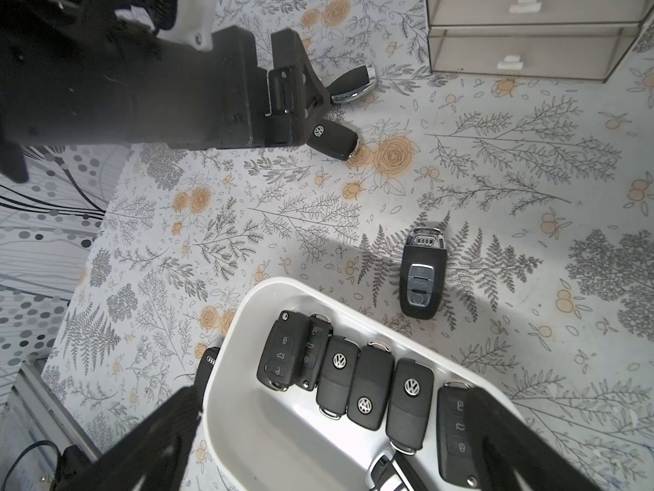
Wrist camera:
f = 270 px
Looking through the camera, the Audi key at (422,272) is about 25 centimetres away.
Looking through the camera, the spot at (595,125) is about 23 centimetres away.
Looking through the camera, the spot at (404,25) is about 32 centimetres away.
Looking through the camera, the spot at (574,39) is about 21 centimetres away.
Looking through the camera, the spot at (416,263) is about 25 centimetres away.
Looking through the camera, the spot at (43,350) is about 53 centimetres away.
